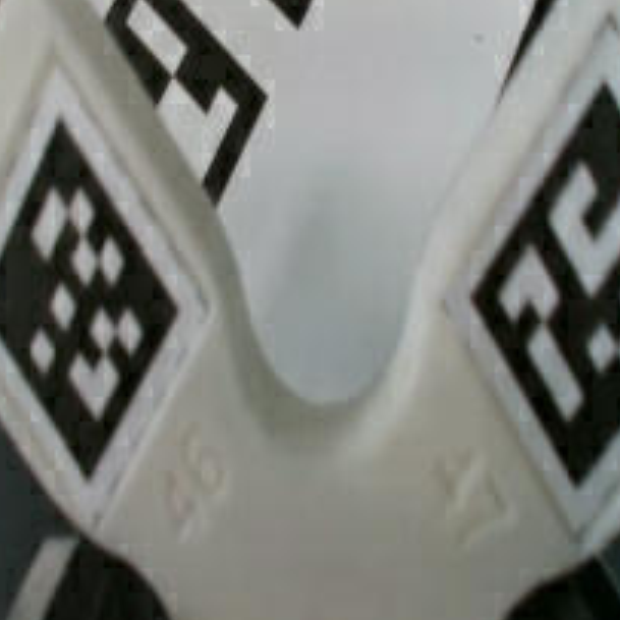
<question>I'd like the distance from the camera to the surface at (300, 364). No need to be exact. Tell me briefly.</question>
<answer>The distance from the camera to the surface at (300, 364) is 12 cm.</answer>
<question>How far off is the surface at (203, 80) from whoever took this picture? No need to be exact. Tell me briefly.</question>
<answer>The camera sees the surface at (203, 80) at a depth of 13 cm.</answer>
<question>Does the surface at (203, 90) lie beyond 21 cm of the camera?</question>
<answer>No</answer>
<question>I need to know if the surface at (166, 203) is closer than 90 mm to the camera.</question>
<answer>Yes</answer>
